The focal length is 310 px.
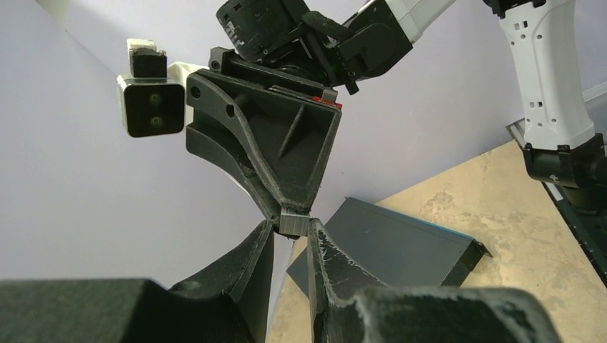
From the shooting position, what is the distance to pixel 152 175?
802 millimetres

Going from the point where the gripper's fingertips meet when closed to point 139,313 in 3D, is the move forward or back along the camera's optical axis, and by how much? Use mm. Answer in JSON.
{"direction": "back", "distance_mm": 116}

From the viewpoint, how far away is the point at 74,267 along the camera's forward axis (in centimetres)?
59.6

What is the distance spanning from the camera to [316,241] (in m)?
0.111

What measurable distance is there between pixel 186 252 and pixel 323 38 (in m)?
0.678

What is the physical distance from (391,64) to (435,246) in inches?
16.38

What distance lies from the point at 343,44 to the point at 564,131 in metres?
0.331

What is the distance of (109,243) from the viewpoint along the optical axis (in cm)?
65.9

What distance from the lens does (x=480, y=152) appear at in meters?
0.773

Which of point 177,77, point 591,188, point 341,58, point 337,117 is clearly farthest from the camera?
point 591,188

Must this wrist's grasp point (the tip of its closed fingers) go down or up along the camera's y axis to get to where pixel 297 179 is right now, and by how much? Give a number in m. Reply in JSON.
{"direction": "up", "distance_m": 0.023}

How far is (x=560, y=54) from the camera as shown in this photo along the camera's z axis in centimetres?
36.9

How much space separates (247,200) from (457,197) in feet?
2.053

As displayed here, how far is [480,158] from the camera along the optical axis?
2.393ft

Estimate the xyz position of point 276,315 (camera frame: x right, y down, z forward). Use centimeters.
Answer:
(-8.6, 38.7, 83.9)

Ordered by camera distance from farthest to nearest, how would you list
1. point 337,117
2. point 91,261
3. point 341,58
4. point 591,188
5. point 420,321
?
point 91,261 → point 591,188 → point 341,58 → point 337,117 → point 420,321

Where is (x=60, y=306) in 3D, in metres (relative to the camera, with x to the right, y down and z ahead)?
(-0.026, 0.014, 0.032)

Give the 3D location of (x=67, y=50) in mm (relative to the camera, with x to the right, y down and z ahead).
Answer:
(-613, -316, 775)

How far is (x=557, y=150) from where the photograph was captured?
1.339ft

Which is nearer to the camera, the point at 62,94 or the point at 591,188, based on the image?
the point at 591,188

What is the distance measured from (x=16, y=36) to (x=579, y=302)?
3.875 feet

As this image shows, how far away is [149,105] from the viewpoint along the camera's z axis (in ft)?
0.723

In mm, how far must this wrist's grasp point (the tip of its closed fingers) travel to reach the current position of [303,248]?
890

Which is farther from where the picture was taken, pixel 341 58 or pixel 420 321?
pixel 341 58

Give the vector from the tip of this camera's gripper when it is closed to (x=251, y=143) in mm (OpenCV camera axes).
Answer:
(-23, -42, 18)

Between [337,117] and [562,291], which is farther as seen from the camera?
[562,291]

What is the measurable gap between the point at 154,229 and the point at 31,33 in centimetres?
55.0
